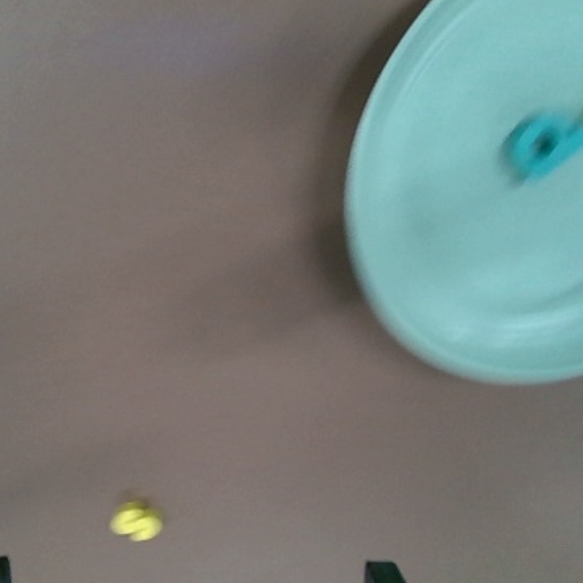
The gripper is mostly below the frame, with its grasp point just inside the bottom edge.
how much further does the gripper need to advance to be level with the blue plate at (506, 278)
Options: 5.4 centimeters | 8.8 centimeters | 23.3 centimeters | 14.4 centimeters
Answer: 14.4 centimeters
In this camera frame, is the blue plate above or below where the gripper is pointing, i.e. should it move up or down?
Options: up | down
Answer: up
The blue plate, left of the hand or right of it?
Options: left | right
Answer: right
